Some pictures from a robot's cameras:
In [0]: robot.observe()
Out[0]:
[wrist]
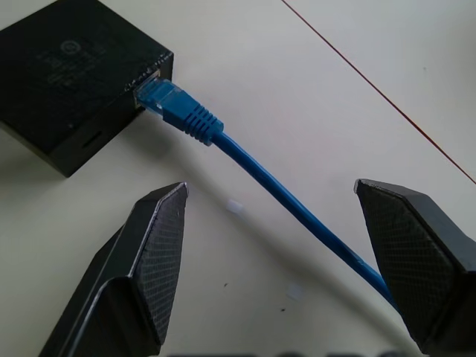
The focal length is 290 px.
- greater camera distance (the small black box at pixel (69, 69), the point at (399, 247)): The small black box at pixel (69, 69)
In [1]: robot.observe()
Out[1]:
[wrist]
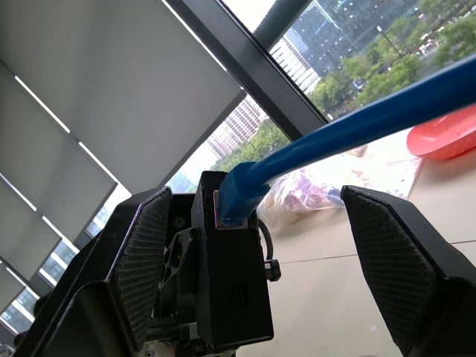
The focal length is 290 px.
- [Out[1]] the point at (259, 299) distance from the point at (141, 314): 6 cm
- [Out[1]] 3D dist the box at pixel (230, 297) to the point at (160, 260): 4 cm
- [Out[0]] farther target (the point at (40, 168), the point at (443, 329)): The point at (40, 168)
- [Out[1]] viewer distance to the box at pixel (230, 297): 11 cm
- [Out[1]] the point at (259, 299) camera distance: 11 cm
